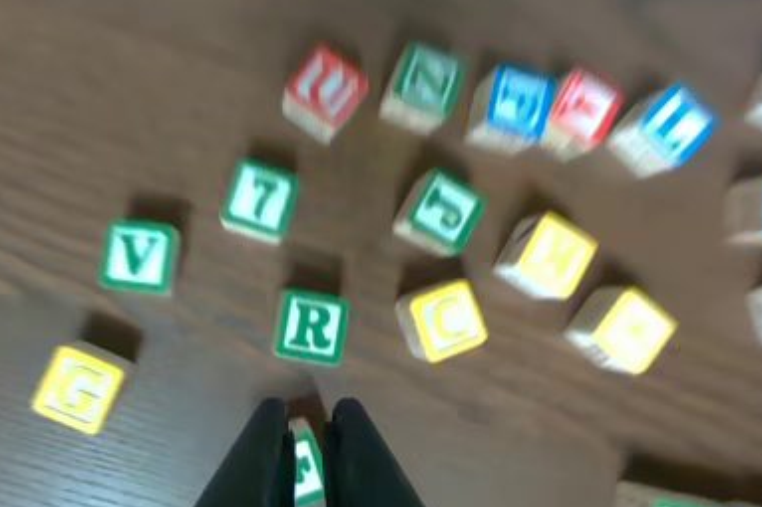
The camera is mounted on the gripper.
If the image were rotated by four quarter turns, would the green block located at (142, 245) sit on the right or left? left
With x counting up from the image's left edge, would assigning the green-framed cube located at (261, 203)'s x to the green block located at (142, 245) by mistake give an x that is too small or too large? too large
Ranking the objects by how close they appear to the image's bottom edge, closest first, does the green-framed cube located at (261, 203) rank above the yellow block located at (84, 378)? no
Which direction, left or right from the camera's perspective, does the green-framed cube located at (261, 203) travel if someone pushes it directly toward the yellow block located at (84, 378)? left
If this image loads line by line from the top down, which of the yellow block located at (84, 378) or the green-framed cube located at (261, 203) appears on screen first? the green-framed cube
